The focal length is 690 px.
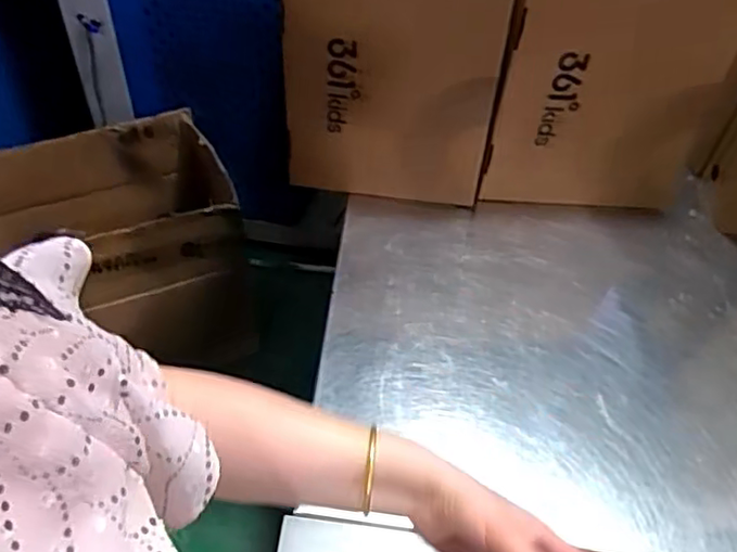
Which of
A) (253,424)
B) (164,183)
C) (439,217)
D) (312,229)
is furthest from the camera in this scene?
(312,229)

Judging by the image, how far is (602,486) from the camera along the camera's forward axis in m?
0.674

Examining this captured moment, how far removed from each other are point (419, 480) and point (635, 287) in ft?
1.632

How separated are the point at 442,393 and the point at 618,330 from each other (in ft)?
0.725

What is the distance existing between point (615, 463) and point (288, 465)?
0.391 metres

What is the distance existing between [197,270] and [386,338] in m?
0.637

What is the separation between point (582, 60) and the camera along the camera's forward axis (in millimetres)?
786

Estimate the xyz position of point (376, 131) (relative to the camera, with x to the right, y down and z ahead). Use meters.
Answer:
(0.008, -0.177, 0.855)

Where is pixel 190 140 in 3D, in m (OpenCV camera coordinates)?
(-0.362, -0.274, 1.394)

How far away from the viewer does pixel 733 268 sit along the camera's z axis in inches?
33.96

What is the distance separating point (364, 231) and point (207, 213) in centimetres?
48.7

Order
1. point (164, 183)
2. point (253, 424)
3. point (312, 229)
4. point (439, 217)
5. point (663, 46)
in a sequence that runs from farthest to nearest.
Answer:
point (312, 229)
point (164, 183)
point (439, 217)
point (663, 46)
point (253, 424)

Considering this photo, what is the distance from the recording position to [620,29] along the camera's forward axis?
75.9 cm

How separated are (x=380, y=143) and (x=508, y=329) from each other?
27.9 cm

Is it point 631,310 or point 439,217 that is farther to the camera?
point 439,217

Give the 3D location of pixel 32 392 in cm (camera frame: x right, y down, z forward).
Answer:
(-11.6, 4.0, 23.2)

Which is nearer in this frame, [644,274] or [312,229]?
[644,274]

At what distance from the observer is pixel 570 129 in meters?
0.853

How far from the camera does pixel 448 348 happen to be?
76.6cm

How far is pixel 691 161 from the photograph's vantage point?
98.4 cm

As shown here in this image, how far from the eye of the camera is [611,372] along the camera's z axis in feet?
2.466

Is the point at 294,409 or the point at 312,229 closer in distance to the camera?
the point at 294,409

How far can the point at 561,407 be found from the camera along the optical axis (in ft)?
2.381
